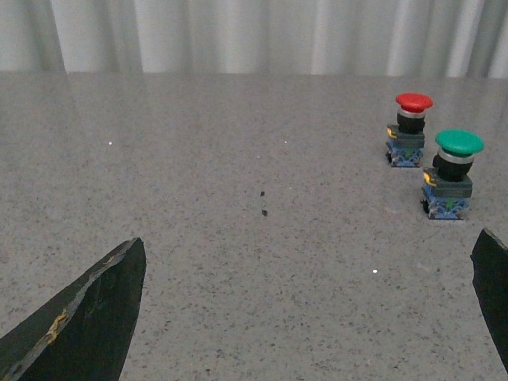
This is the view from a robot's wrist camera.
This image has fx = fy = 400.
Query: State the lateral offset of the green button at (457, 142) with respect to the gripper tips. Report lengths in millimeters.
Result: Right: 150 millimeters.
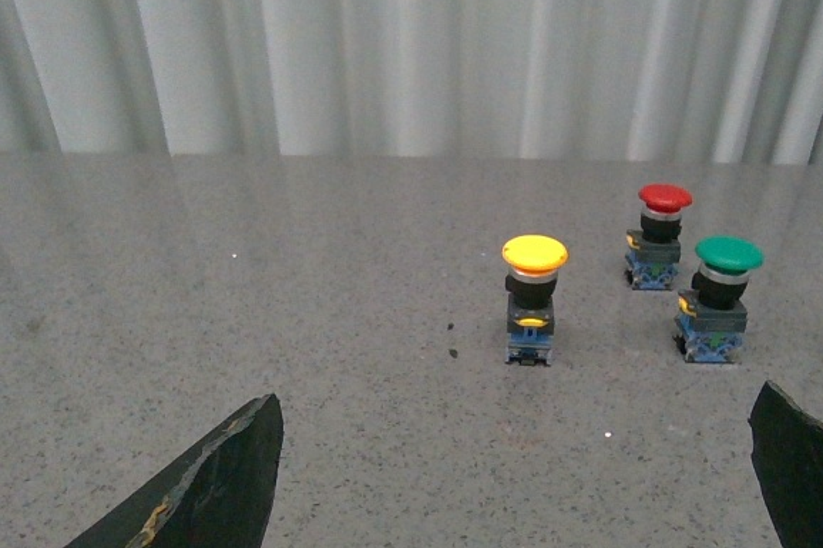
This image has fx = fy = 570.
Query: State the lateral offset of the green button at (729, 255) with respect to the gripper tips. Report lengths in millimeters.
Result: Right: 152 millimeters.
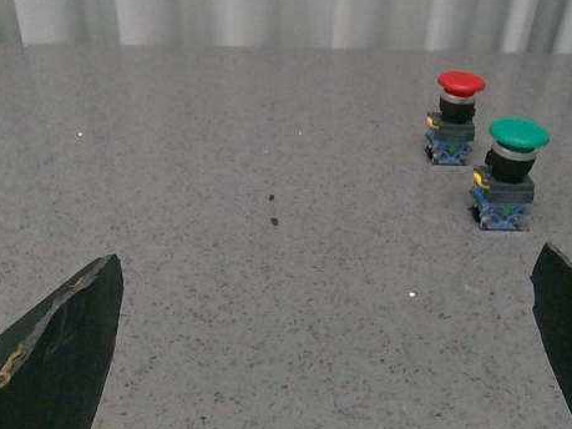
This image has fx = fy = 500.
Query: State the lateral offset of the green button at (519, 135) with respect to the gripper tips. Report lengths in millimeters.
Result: Right: 153 millimeters.
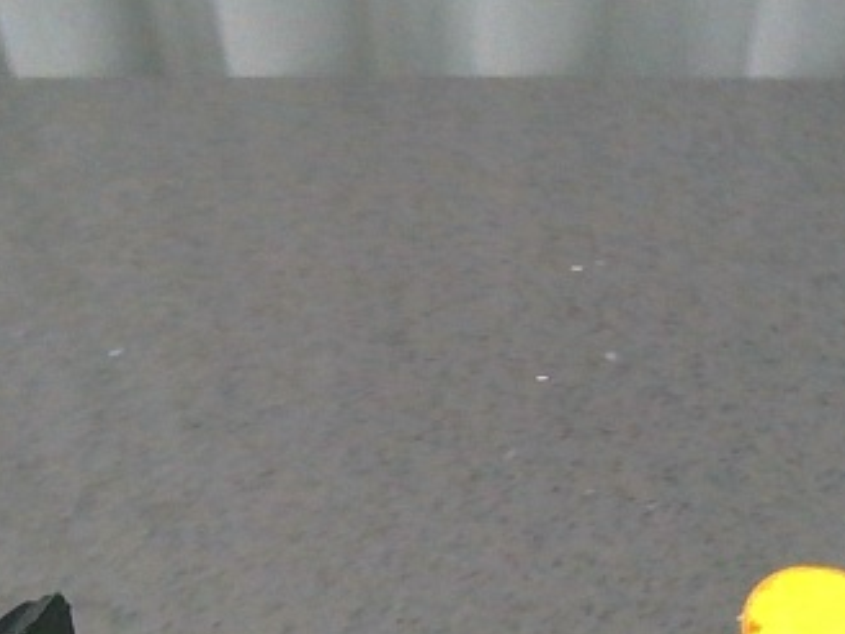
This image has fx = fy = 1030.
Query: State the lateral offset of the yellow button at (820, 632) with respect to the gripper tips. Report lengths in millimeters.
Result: Right: 97 millimeters.
